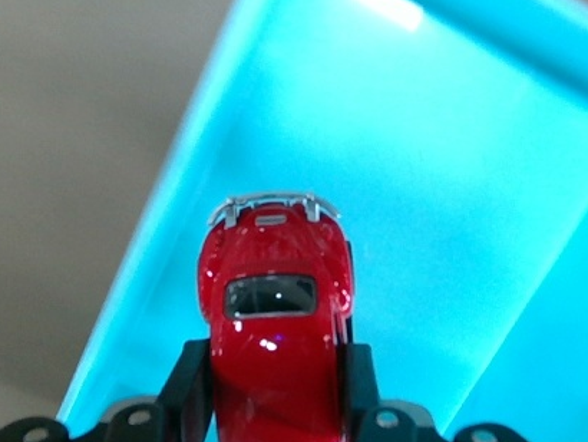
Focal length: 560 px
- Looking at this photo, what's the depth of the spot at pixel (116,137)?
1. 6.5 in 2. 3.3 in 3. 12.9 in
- 3
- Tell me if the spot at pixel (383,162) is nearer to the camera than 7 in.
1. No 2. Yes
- 1
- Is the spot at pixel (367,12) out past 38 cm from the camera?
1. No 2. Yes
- 1
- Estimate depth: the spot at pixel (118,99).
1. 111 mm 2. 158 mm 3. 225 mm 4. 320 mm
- 4
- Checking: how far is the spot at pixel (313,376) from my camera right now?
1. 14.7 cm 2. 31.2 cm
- 1
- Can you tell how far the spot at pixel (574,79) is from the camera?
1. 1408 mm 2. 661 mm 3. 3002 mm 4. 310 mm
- 4
